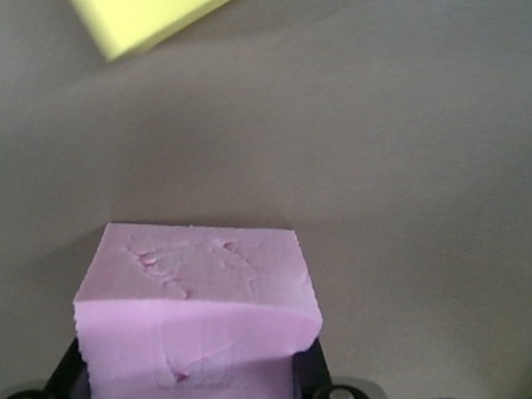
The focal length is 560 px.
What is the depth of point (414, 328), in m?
0.198
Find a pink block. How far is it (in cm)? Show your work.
Location: (193, 316)
Edges: (83, 356), (291, 356)
Span in the image = 291 - 83 = 208 px
Physical span ~ 5.0 cm
Depth = focal length * physical span / span in the image = 560 * 5.0 / 208 = 13.5 cm
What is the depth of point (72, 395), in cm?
12.1
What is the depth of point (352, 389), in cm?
11.7
